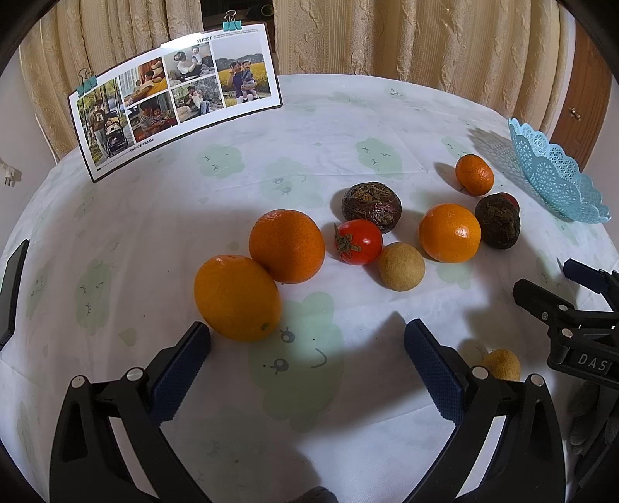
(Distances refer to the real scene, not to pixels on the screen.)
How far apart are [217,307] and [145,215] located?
139mm

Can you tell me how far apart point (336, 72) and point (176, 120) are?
0.47 meters

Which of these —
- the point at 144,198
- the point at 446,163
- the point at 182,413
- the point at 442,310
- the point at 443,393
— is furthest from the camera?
the point at 446,163

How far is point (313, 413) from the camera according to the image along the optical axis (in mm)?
90

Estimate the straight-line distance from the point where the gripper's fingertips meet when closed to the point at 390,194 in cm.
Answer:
9.3

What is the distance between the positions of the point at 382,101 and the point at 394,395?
15.29 inches

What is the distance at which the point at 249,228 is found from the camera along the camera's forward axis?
0.15 meters

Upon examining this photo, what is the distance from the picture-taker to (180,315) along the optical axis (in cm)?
11.7

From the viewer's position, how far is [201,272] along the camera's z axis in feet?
0.32

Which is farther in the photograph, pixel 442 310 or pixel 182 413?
pixel 442 310

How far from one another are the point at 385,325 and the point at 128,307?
0.15m

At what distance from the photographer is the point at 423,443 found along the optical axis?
0.07 meters

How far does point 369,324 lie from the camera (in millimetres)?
114

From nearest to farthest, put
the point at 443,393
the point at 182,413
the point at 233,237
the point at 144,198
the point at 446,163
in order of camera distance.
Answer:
the point at 443,393
the point at 182,413
the point at 233,237
the point at 144,198
the point at 446,163

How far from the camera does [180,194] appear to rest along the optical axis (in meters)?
0.18

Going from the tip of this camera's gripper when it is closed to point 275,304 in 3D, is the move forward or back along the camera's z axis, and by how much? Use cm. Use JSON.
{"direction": "back", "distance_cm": 3.0}

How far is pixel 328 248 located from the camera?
0.469 ft

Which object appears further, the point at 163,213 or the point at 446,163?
the point at 446,163

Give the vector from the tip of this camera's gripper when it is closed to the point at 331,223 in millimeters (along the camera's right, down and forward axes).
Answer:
(17, -56, 25)

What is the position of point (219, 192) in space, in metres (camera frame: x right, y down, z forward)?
(-0.070, -0.051, 0.178)

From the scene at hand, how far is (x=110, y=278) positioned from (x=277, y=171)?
16.1cm

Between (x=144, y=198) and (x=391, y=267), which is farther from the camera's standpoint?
(x=144, y=198)

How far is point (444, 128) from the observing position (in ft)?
0.87

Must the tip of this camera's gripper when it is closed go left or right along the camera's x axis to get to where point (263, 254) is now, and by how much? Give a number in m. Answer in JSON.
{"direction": "left", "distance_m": 0.020}

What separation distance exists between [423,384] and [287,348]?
70 millimetres

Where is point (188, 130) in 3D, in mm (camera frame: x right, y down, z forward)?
(-156, -166, 254)

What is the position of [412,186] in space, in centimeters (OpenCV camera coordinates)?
(8.9, -5.8, 18.0)
